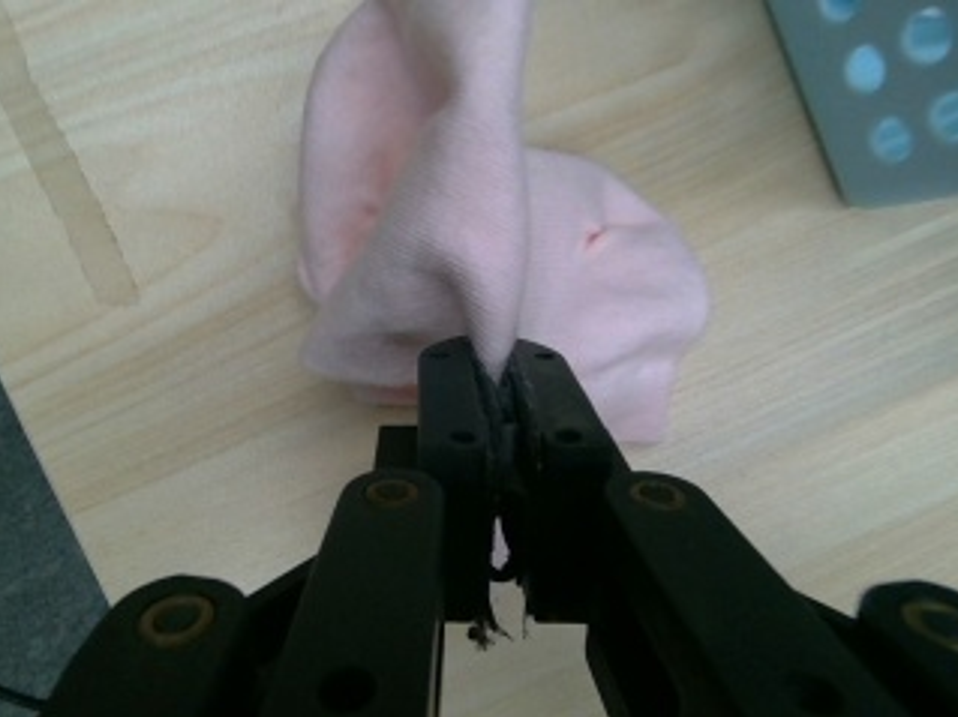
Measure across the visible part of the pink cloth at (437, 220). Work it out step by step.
Real span ~ 7.7 cm
Edge pixels: (304, 220), (665, 220)
Span in pixels = 665 - 304 = 361 px
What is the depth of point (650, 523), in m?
0.069
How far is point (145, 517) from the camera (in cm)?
15.1
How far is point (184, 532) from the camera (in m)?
0.152
